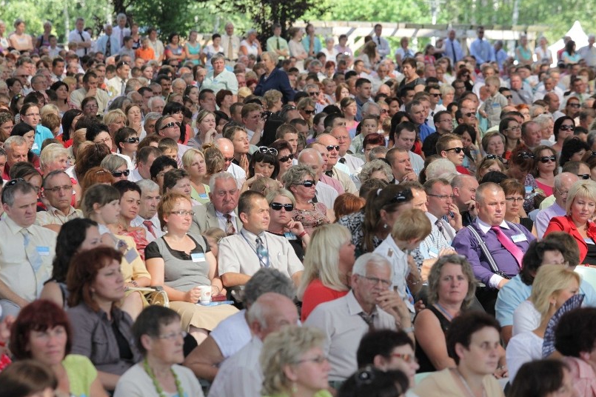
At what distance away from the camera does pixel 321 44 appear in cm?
4323

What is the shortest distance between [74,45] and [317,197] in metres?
22.8

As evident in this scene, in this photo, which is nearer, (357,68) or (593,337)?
(593,337)

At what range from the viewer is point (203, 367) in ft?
32.3

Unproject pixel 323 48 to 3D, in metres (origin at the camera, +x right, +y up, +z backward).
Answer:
(0.57, 3.32, -41.66)

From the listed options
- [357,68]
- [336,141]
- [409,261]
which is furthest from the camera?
[357,68]

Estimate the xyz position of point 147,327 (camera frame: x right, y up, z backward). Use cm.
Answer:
(-70, -60, -874)

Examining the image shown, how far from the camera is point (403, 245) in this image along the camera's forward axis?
39.1ft

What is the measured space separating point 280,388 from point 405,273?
4.04 metres

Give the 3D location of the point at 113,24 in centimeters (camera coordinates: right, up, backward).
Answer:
(-437, 413, -4454)

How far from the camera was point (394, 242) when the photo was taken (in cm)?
1191

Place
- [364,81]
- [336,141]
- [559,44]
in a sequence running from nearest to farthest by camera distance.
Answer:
[336,141] → [364,81] → [559,44]

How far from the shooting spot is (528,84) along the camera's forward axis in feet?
116

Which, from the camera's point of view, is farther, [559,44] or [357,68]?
[559,44]

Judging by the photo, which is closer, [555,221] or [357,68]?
[555,221]

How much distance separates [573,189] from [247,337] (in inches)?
229

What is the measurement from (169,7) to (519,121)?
23.6m

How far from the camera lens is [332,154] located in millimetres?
18358

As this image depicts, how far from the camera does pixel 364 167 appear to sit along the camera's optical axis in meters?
17.2

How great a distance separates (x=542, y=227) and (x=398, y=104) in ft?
37.4

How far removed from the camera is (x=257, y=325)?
909cm

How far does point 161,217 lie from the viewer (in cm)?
1286

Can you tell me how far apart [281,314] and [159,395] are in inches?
30.9
